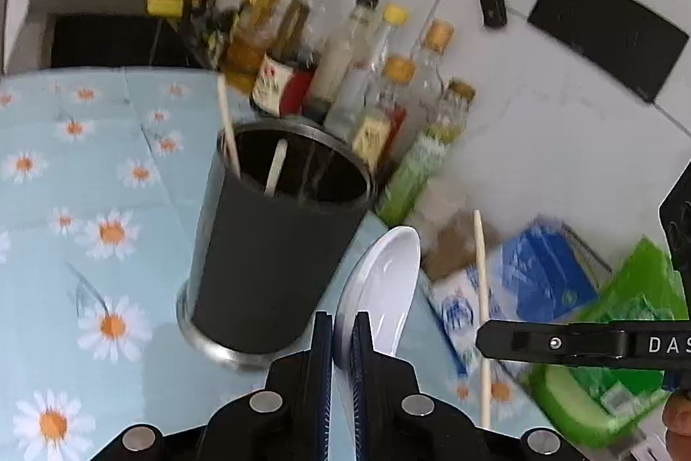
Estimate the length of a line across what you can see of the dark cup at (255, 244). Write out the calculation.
True span ≈ 18.5 cm
Edge pixels: (204, 342), (317, 129)
Span in the image = sqrt((317 - 204)^2 + (342 - 129)^2) = 241 px
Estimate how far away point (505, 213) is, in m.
0.462
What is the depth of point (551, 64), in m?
0.387
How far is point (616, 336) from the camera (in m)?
0.127
